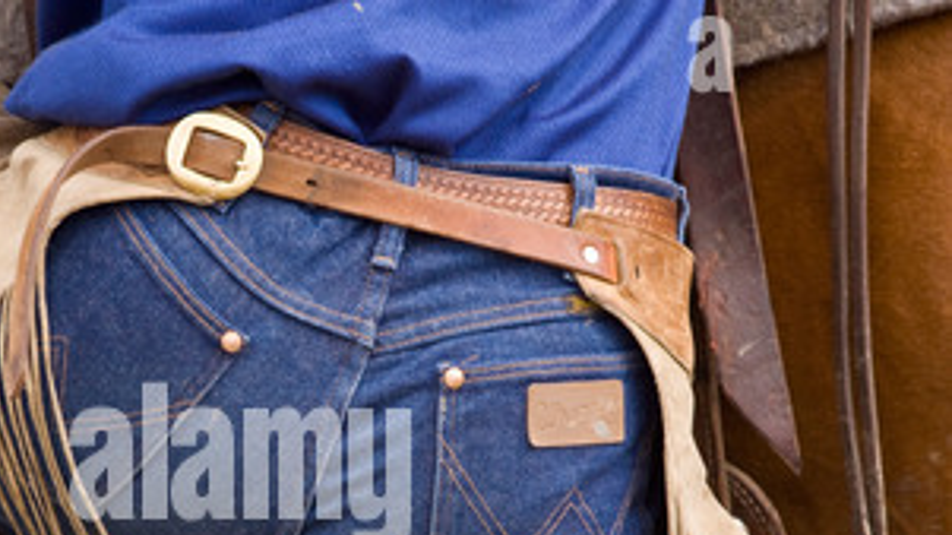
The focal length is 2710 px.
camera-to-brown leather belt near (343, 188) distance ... 5 feet
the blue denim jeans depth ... 5 feet
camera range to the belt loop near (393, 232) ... 5 feet
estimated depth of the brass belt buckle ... 5 feet
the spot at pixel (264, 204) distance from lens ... 5 feet
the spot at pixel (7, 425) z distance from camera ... 5 feet
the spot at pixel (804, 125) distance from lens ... 6 feet
